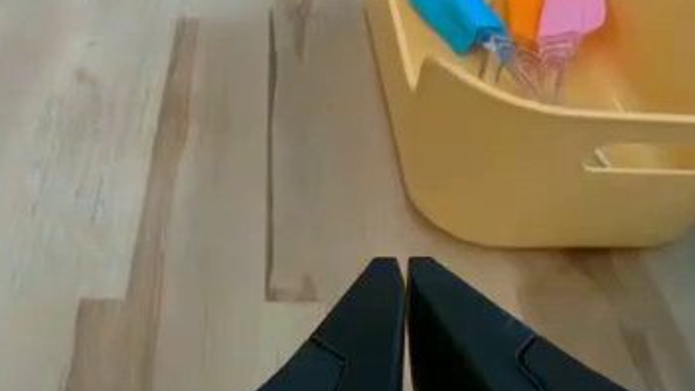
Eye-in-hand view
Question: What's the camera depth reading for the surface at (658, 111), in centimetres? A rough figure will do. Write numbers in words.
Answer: Thirty centimetres

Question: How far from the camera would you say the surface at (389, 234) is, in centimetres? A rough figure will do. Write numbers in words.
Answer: Twenty-four centimetres

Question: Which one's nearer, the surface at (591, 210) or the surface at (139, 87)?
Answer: The surface at (591, 210)

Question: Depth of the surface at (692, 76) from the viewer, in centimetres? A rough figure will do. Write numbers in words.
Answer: Twenty-eight centimetres

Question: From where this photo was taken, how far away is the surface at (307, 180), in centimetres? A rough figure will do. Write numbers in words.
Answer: Twenty-five centimetres

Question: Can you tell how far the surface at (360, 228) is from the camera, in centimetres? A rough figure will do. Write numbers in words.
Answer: Twenty-four centimetres

